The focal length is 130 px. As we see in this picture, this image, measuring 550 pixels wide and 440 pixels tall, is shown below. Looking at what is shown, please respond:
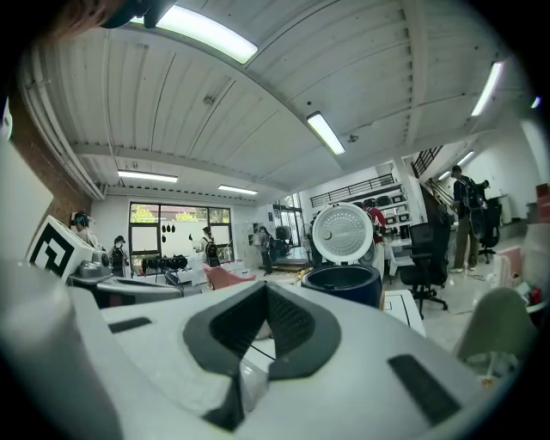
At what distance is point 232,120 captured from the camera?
161.6 centimetres

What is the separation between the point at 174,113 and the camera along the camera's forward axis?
122.6 cm

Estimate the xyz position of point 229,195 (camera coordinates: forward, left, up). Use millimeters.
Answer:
(4732, 1411, 906)

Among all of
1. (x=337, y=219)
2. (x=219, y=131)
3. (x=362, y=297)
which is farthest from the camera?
(x=219, y=131)

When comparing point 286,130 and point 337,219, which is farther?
point 286,130

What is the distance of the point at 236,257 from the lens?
15.554 ft

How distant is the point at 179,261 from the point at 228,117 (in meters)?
3.078

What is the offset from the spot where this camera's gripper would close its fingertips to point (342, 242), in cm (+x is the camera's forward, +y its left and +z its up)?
(42.8, -35.1, -5.3)

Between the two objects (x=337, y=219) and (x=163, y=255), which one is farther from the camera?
(x=163, y=255)

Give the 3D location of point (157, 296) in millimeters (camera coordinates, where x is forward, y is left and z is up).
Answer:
(107, 123, -87)

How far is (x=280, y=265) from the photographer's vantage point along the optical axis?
439.4cm

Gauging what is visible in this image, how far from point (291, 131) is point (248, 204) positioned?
384.6 centimetres

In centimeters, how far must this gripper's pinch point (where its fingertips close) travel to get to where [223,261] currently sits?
500.8

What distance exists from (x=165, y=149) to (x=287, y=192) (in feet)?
12.263

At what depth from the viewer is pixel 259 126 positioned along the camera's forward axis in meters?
1.807

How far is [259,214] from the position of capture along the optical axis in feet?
19.180

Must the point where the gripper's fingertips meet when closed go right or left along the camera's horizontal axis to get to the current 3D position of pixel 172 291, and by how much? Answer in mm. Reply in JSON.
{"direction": "left", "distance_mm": 109}

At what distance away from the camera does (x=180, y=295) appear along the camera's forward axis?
0.434 feet

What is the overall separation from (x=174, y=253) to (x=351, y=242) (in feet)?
15.032

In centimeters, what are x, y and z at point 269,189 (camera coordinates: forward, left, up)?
(441.8, -9.7, 104.3)

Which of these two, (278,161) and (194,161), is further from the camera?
(278,161)

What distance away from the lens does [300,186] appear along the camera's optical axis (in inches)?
169.85

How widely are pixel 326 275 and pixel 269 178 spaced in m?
3.577

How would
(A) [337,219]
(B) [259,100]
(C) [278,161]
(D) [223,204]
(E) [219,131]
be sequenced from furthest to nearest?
(D) [223,204]
(C) [278,161]
(E) [219,131]
(B) [259,100]
(A) [337,219]

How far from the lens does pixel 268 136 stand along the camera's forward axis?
2044 mm

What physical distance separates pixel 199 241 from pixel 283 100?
14.020ft

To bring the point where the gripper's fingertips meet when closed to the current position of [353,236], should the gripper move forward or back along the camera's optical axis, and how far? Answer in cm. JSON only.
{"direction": "forward", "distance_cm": 39.9}
